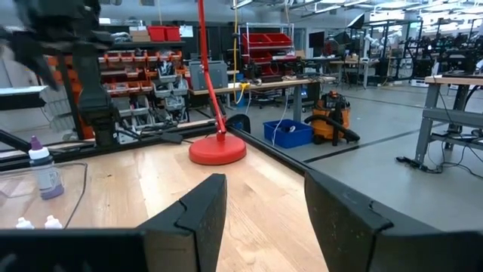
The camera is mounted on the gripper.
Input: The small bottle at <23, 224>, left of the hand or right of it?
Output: left
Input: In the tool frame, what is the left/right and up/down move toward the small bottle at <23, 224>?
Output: 30.4 centimeters left; 16.3 centimeters down
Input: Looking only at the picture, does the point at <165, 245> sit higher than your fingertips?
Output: no
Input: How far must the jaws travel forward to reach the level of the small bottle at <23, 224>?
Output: 16.2 centimeters
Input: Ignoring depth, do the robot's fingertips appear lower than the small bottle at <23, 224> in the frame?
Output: no
